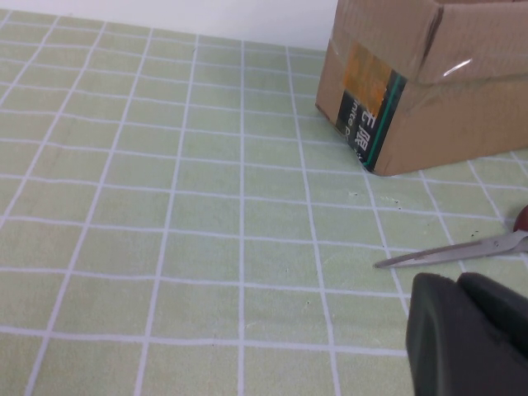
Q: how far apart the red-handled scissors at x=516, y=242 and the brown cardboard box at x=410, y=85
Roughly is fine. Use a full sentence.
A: A straight line from the red-handled scissors at x=516, y=242 to the brown cardboard box at x=410, y=85 would be 13 cm long.
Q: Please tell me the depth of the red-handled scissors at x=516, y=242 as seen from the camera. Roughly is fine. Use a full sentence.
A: The camera is separated from the red-handled scissors at x=516, y=242 by 34 cm.
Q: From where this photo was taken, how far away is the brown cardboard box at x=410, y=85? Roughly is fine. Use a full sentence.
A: In camera coordinates, the brown cardboard box at x=410, y=85 has a depth of 34 cm.
